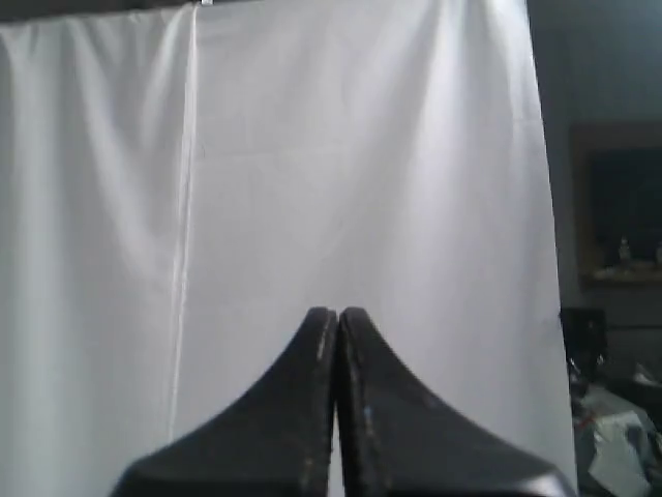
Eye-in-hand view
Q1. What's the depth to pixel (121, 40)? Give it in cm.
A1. Estimated at 86.1 cm.

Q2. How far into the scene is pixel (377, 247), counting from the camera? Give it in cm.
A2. Maybe 82.7 cm.

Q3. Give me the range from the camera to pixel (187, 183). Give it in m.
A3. It's 0.846 m away.

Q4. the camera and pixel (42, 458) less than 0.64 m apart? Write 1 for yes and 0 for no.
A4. 0

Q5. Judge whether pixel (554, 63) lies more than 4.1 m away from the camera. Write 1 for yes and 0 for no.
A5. 0

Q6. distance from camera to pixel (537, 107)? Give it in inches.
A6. Pixel (537, 107) sits about 32.5 in away.

